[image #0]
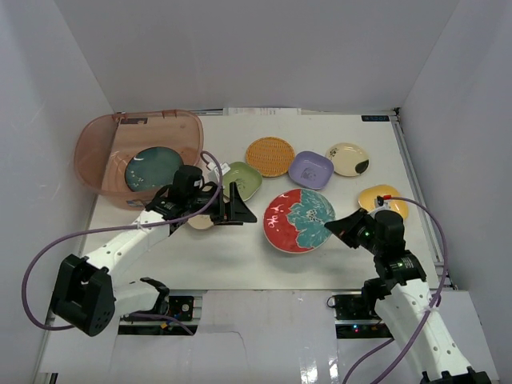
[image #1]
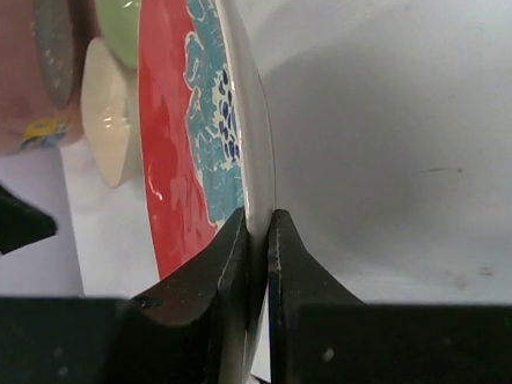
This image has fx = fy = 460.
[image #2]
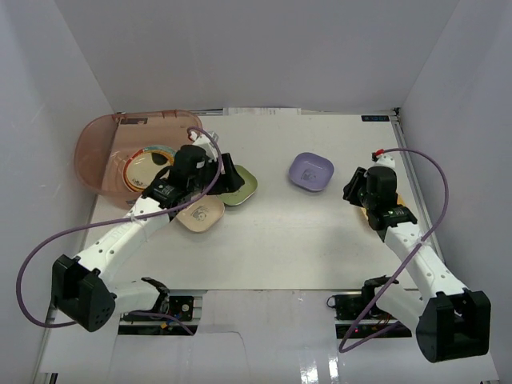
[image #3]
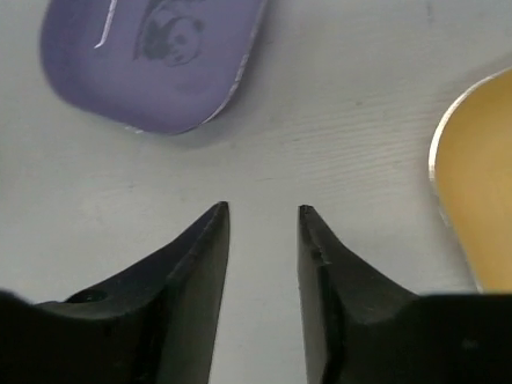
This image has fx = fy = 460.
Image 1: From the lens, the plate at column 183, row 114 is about 24.3 cm away.
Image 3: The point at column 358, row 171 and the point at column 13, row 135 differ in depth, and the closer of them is the point at column 358, row 171.
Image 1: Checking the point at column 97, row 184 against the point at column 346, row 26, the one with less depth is the point at column 346, row 26.
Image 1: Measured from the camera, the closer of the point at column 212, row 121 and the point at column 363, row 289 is the point at column 212, row 121.
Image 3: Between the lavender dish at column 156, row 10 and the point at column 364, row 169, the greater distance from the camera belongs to the lavender dish at column 156, row 10.
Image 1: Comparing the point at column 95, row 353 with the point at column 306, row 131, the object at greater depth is the point at column 306, row 131.
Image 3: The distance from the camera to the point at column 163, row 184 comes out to 30.3 cm.
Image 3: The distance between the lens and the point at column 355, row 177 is 26.2 cm.
